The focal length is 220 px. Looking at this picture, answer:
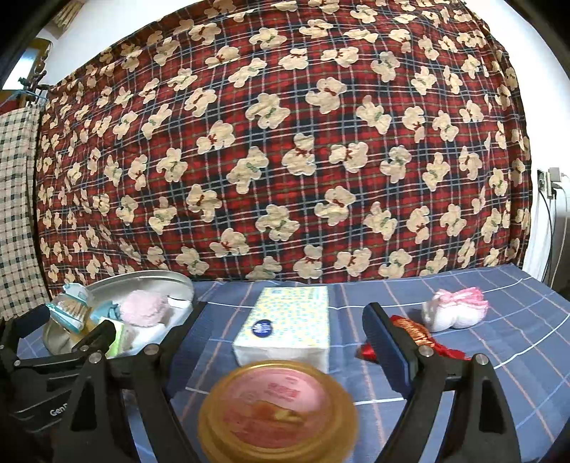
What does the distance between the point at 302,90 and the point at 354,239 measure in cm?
29.8

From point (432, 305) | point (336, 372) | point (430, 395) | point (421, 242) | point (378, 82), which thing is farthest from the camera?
point (421, 242)

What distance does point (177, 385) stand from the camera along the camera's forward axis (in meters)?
0.06

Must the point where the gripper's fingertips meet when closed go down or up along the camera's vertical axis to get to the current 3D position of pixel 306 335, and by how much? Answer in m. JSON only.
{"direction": "down", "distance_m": 0.050}

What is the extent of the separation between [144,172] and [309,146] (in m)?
0.34

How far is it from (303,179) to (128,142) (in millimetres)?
397

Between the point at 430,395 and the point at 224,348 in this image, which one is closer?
the point at 430,395

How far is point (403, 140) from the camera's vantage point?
34.5cm

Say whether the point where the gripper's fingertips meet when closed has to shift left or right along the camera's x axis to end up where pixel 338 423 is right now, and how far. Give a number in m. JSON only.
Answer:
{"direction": "right", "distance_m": 0.031}

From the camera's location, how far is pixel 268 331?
208 mm

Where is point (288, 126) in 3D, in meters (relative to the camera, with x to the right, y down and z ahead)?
(0.001, -0.207, 0.341)

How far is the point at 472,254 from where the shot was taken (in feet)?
1.30

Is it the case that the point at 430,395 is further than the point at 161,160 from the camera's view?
No

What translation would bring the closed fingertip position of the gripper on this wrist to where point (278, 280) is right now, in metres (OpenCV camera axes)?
(-0.020, 0.036, 0.319)

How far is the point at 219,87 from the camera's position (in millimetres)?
328

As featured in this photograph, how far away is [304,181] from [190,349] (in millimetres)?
340

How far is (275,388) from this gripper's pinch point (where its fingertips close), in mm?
70

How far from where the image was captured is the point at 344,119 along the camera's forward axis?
1.109ft

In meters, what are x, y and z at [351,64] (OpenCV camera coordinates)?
(0.120, -0.339, 0.292)

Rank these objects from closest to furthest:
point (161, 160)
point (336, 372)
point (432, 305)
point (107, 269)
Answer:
point (336, 372) < point (432, 305) < point (161, 160) < point (107, 269)

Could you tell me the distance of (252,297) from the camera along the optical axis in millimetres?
385

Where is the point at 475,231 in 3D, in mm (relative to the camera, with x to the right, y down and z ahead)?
(447, -33, 380)

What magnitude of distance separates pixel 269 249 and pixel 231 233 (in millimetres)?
79

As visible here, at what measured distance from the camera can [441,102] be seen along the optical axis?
314 millimetres

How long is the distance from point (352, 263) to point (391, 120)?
0.30 meters

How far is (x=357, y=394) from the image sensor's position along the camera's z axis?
169 millimetres

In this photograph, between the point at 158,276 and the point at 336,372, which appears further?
the point at 158,276
